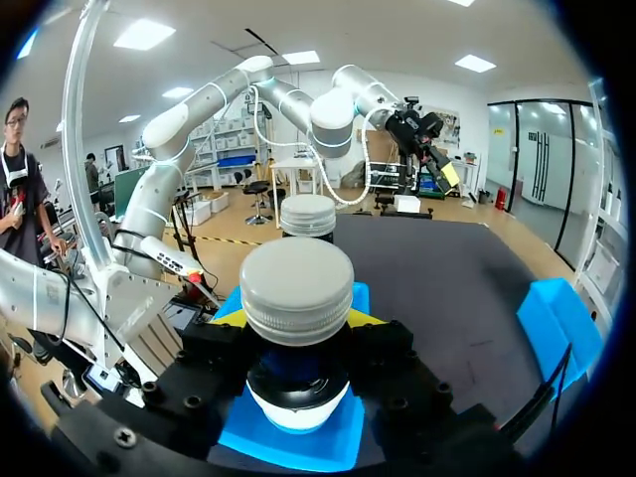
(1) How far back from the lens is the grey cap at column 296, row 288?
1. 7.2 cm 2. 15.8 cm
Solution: 1. 7.2 cm
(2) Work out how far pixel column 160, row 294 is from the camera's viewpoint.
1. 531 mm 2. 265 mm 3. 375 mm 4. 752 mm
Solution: 3. 375 mm
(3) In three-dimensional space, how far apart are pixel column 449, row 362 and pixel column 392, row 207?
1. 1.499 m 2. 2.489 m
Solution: 2. 2.489 m
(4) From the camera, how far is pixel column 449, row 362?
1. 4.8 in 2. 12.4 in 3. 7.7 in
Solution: 3. 7.7 in
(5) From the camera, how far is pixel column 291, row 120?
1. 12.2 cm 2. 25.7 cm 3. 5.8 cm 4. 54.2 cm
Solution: 4. 54.2 cm
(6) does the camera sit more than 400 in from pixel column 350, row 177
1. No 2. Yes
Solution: 1. No
